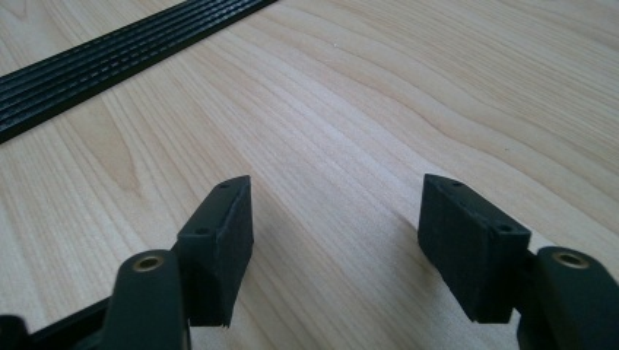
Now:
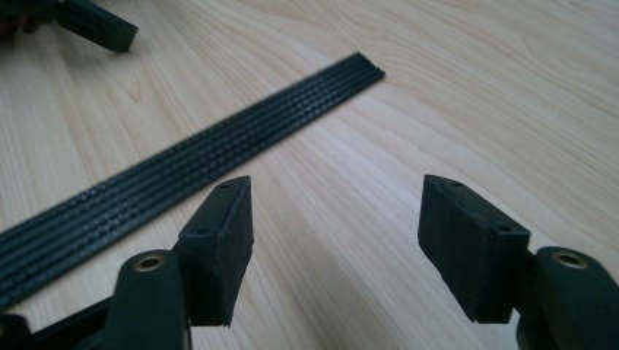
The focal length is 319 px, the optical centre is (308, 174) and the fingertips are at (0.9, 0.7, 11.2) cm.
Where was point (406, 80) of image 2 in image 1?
out of view
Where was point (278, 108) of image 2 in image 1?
[183, 16]
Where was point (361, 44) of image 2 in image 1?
out of view
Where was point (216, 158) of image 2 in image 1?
[109, 63]
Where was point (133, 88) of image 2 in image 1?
[18, 7]
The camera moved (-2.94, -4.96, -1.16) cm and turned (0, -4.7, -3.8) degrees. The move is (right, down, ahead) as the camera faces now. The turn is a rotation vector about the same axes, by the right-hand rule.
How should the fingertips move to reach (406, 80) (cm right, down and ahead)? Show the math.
Same point in image 1: out of view, so can't triangulate
Depth ~ 19.5 cm
Right of the camera = (x - centre x) * depth / focal length = (406 - 308) * 19.5 / 319 = 6.0 cm
Down from the camera = (y - centre y) * depth / focal length = (80 - 174) * 19.5 / 319 = -5.7 cm
Offset = (right, down, depth) - fingertips = (6.0, -5.7, 19.5) - (0.9, 0.7, 11.2) = (5.1, -6.4, 8.3) cm
Would closing now pinch that exact spot? no
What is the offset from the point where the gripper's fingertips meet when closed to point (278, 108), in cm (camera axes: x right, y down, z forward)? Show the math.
Same point in image 1: (183, 16)
Lens distortion: small
Without the rotation = (183, 16) rotated by (0, 4.7, 3.8) degrees = (223, 13)
Shift in y = 13 - 108 = -95 px
Pixels from centre = 13 - 174 = -161 px
Depth = (focal length * move down - pixels from centre * move ahead) / shift = (319 * (-4.96) - (-161) * (-1.16)) / (-95) = (-1582.24 - 186.76) / (-95) = -1769 / (-95) = 18.6 cm
Right of the camera = (x - centre x) * depth / focal length = (278 - 308) * 18.6 / 319 = -1.7 cm
Down from the camera = (y - centre y) * depth / focal length = (108 - 174) * 18.6 / 319 = -3.8 cm
Offset = (right, down, depth) - fingertips = (-1.7, -3.8, 18.6) - (0.9, 0.7, 11.2) = (-2.6, -4.5, 7.4) cm
Would closing now pinch that exact spot? no
